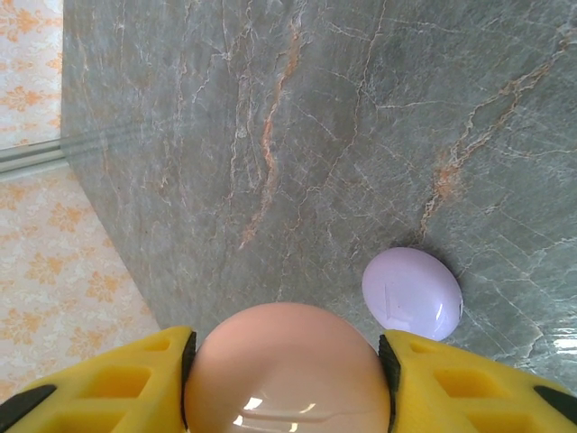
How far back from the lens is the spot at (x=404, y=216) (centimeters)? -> 17.3 cm.
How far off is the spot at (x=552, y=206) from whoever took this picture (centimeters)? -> 12.7 cm.
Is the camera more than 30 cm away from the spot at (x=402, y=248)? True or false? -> False.
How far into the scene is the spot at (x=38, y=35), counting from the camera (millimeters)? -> 426 mm.
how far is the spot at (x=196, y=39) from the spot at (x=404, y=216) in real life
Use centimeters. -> 17.8 cm.
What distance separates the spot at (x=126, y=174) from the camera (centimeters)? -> 41.4 cm.
